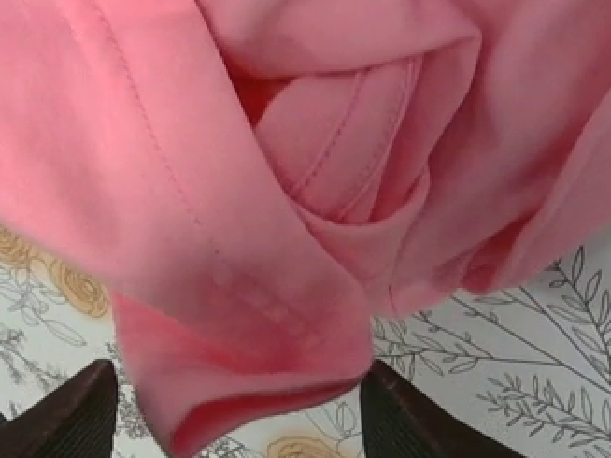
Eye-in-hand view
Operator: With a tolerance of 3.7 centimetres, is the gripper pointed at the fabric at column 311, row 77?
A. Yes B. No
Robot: B
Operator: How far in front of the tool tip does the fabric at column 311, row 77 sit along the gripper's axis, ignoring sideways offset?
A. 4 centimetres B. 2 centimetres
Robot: A
